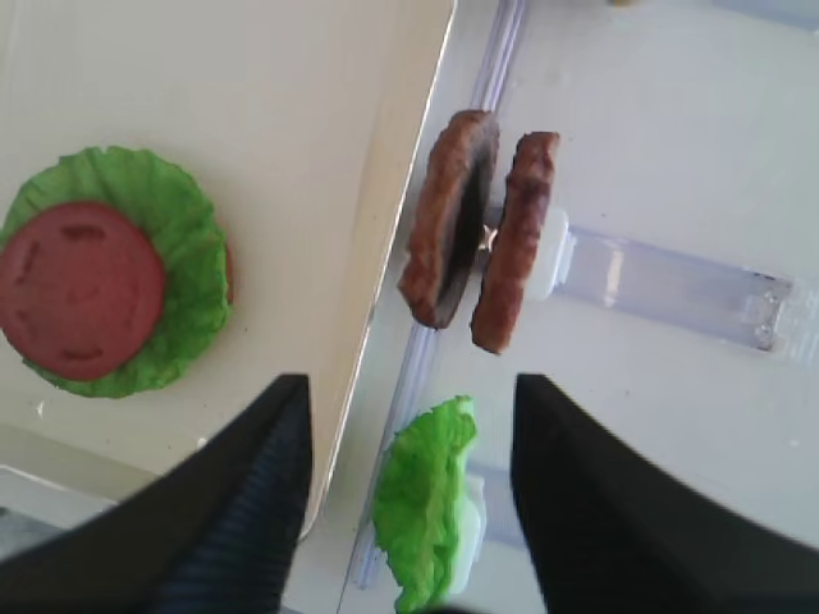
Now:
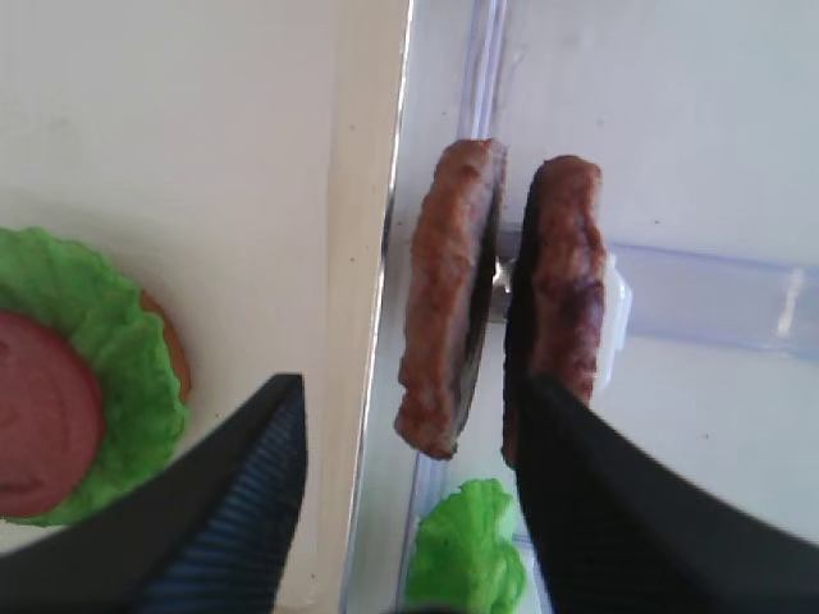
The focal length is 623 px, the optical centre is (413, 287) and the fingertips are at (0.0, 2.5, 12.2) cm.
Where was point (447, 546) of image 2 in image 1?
[414, 460]
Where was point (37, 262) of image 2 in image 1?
[141, 176]
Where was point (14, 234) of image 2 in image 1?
[131, 153]
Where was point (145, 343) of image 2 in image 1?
[209, 250]
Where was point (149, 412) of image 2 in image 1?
[198, 307]
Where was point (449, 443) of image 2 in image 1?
[437, 306]
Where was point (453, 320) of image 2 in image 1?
[450, 199]
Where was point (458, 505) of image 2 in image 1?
[429, 423]
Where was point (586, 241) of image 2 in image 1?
[542, 162]
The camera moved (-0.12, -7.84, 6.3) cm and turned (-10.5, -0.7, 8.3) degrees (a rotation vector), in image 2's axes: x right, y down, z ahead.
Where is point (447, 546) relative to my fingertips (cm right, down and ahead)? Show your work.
Match in image 1: (414, 460)
Lens distortion: small
Corrected for the turn = (414, 460) rotated by (10.5, 0.7, -8.3) degrees = (438, 340)
Parallax in y = 340 - 546 = -206 px
Pixels from centre = 340 - 287 = 53 px
Depth = (focal length × move down - pixels from centre × move ahead) / parallax = (623 × (-7.84) - 53 × 6.3) / (-206) = (-4884.32 - 333.9) / (-206) = -5218.22 / (-206) = 25.3 cm
Right of the camera = (x - centre x) × depth / focal length = (447 - 413) × 25.3 / 623 = 1.4 cm
Down from the camera = (y - centre y) × depth / focal length = (546 - 287) × 25.3 / 623 = 10.5 cm
From the fingertips = (right, down, depth) - fingertips = (1.4, 10.5, 25.3) - (0.0, 2.5, 12.2) = (1.4, 8.0, 13.1) cm
Between the fingers? no
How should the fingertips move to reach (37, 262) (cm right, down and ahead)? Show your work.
Match in image 1: (141, 176)
Lens distortion: small
Corrected for the turn = (141, 176) rotated by (10.5, 0.7, -8.3) degrees = (116, 97)
Parallax in y = 97 - 262 = -165 px
Pixels from centre = 97 - 287 = -190 px
Depth = (focal length × move down - pixels from centre × move ahead) / parallax = (623 × (-7.84) - (-190) × 6.3) / (-165) = (-4884.32 - (-1197)) / (-165) = -3687.32 / (-165) = 22.3 cm
Right of the camera ≈ -13.3 cm
Down from the camera ≈ -0.9 cm
From the fingertips = (right, down, depth) - fingertips = (-13.3, -0.9, 22.3) - (0.0, 2.5, 12.2) = (-13.3, -3.4, 10.1) cm
Between the fingers? no
